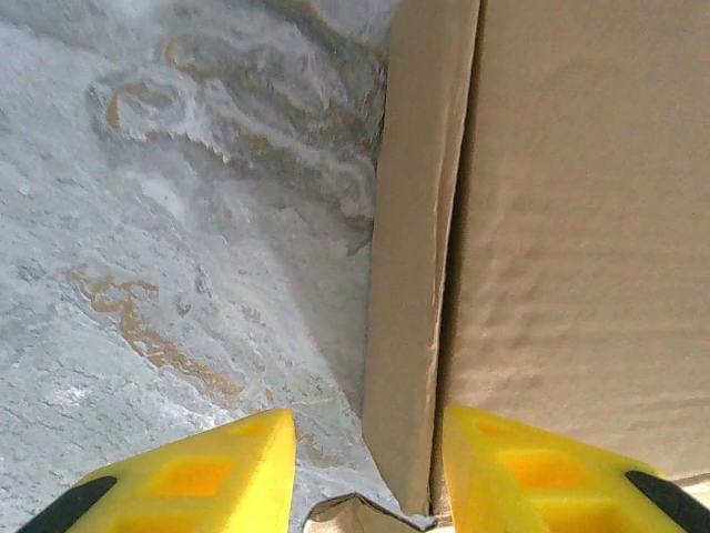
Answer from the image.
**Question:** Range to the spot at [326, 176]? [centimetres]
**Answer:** 15.8

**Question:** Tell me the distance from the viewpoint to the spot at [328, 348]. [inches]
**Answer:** 6.7

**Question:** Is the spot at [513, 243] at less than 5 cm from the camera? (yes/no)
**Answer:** No

